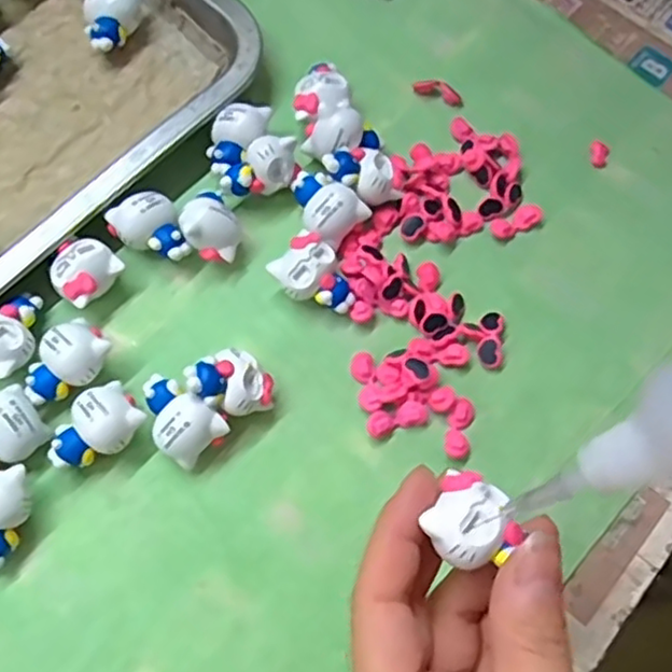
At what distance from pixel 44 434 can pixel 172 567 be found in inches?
2.70

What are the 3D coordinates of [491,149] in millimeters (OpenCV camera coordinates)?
(70, -84, 317)

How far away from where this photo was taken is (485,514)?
0.617 feet

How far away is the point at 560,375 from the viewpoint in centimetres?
28.3

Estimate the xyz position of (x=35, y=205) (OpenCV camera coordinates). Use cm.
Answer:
(-12.7, -5.5, 29.6)

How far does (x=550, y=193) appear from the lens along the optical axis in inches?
12.46

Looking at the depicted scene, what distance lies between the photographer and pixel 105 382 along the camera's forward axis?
27.1cm

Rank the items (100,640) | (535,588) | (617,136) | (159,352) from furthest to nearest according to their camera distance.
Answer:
(617,136)
(159,352)
(100,640)
(535,588)

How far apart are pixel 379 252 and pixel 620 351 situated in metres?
0.106

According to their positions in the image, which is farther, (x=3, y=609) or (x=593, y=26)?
(x=593, y=26)

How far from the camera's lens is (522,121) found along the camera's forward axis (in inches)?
12.87

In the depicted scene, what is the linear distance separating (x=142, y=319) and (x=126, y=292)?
0.54 inches

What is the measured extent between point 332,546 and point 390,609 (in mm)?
80

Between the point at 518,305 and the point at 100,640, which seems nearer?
the point at 100,640

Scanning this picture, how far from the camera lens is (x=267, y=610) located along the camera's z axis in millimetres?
249

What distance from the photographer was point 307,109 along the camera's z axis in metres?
0.306

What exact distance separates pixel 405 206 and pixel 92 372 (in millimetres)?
143

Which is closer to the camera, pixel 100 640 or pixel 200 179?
pixel 100 640

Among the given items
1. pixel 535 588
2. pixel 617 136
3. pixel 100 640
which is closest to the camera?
pixel 535 588

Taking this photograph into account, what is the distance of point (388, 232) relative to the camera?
30.3 cm

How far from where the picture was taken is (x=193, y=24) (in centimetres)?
33.1

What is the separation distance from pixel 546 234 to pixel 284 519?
0.543 ft

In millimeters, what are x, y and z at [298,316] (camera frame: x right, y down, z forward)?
(-15, -8, 289)
